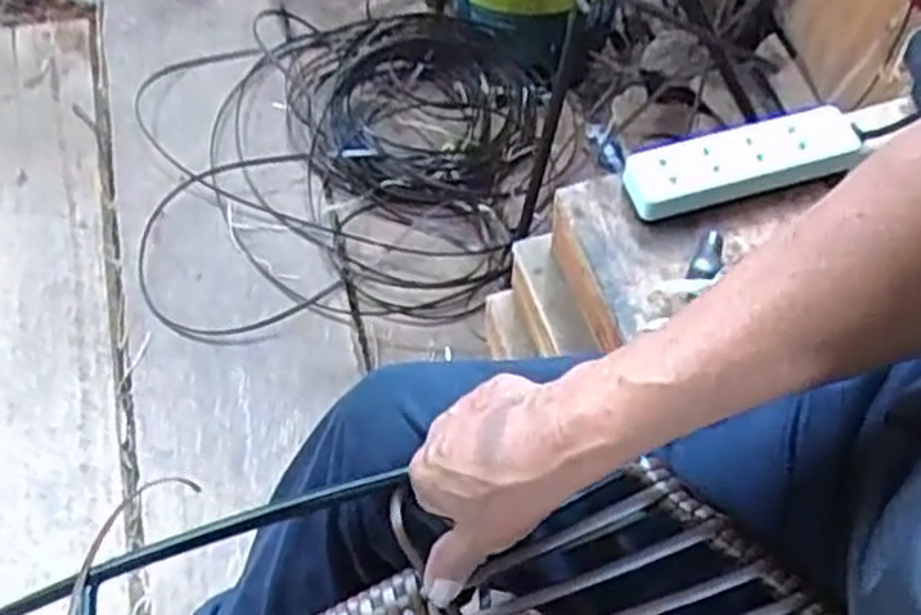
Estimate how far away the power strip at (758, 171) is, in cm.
64.5
